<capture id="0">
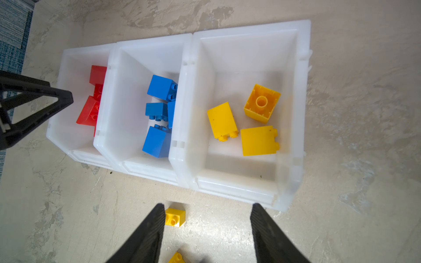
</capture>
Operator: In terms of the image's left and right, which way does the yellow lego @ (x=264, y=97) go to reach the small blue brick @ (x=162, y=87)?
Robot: Left
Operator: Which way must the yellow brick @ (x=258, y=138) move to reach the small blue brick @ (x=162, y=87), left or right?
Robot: Left
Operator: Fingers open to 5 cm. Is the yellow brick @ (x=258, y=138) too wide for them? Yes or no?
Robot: No
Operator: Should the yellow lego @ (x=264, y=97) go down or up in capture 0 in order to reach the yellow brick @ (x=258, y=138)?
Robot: Down
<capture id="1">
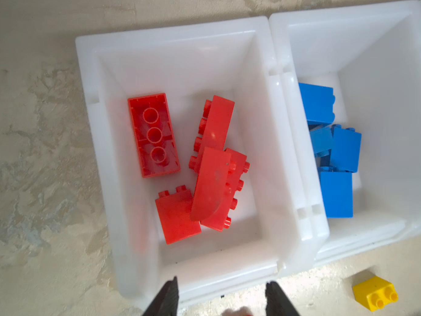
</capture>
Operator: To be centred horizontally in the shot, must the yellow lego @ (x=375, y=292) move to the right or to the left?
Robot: Left
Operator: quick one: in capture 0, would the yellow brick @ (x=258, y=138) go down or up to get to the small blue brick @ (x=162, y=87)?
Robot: Up
